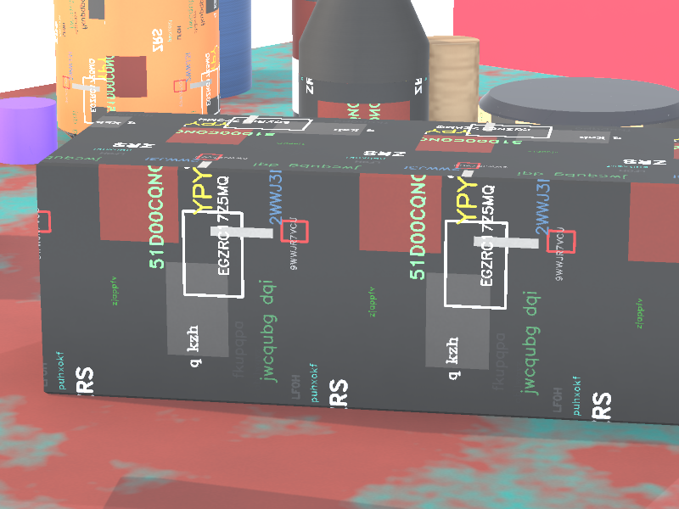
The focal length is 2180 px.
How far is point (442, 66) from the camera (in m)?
0.952
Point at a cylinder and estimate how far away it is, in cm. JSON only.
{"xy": [27, 130], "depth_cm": 89.6}
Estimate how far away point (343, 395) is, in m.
0.593
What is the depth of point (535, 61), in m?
1.306
